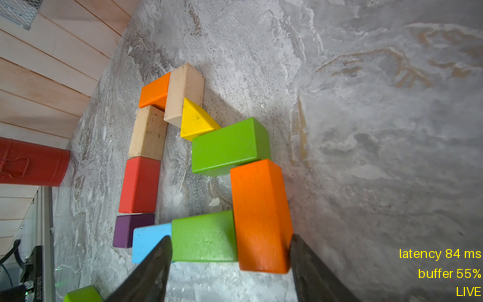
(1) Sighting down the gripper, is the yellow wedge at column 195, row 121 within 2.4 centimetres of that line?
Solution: no
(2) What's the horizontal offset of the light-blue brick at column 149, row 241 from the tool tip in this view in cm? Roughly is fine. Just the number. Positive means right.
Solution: -8
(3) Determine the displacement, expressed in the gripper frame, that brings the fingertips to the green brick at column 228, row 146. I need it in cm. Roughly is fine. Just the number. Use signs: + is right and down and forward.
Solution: [0, -3, 5]
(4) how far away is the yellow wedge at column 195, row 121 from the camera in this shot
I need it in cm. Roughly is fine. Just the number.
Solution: 15
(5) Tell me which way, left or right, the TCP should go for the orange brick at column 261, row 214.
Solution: right
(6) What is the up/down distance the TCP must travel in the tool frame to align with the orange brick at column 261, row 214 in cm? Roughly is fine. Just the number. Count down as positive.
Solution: -1
